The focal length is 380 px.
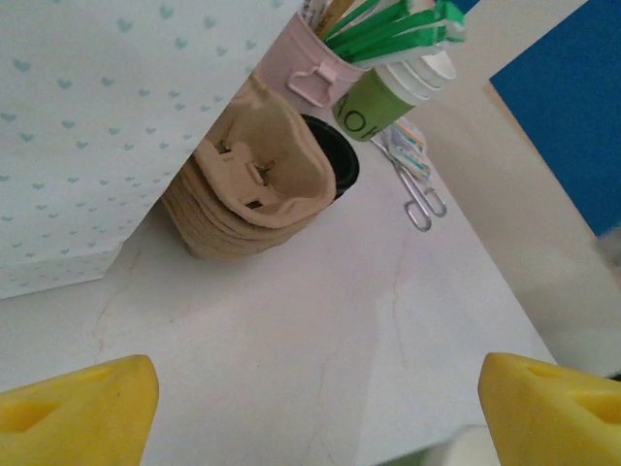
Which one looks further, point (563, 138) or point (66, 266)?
point (563, 138)

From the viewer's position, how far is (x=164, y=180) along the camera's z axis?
6.33 inches

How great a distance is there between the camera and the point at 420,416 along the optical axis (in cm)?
34.8

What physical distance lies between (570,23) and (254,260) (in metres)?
0.568

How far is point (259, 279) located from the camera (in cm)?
31.0

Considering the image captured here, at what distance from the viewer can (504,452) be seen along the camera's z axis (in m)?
0.084

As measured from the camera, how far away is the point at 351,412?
11.97 inches

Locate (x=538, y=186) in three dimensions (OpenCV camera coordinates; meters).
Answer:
(0.360, -0.072, 0.601)

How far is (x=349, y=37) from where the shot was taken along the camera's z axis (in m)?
0.310

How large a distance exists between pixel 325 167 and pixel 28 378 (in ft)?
0.701

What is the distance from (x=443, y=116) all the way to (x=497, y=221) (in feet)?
0.678

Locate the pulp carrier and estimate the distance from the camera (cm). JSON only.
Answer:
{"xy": [255, 180], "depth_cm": 28.2}

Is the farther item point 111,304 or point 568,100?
point 568,100

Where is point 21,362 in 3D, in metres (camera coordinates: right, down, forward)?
(-0.148, 0.067, 0.194)

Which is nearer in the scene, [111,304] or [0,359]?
[0,359]

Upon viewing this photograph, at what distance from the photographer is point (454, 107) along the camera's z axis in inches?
25.87

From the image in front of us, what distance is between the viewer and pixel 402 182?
0.539 metres

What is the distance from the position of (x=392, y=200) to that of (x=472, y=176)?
244 millimetres
